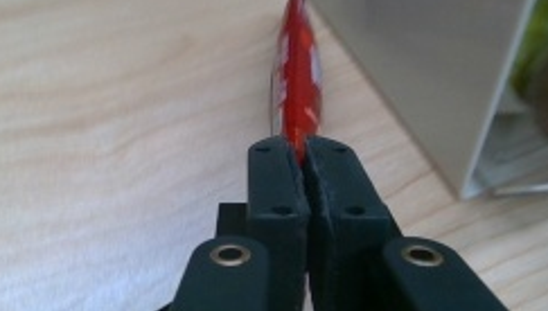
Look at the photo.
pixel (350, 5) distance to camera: 0.200 meters
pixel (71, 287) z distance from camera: 0.145 meters
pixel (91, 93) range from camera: 0.186 meters
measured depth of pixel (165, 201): 0.164 meters
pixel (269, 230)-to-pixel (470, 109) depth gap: 0.077 meters
